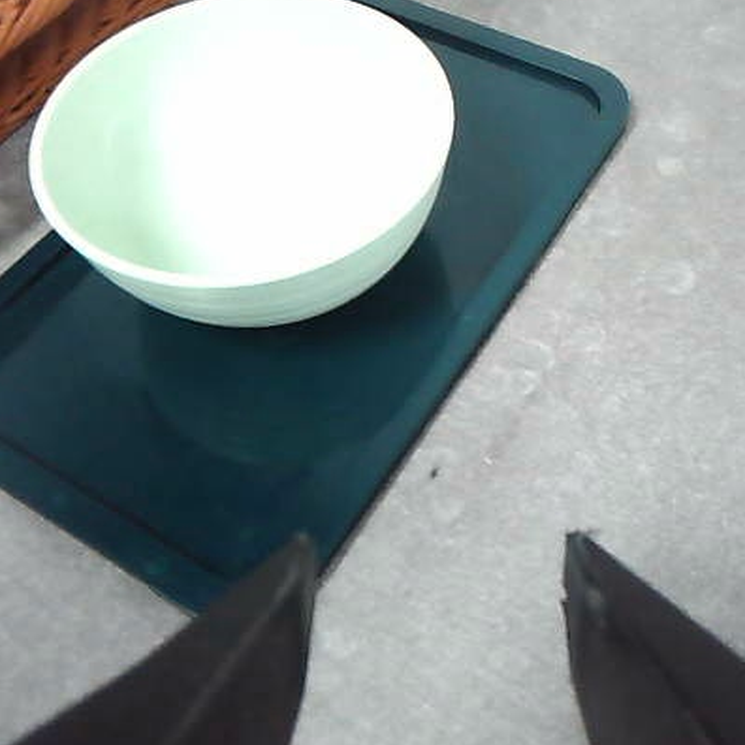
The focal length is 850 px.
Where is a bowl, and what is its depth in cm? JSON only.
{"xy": [241, 155], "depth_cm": 32.0}
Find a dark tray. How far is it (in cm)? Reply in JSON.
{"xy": [179, 444], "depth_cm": 27.6}
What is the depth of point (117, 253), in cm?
27.3
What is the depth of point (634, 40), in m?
0.382
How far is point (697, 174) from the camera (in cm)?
33.8
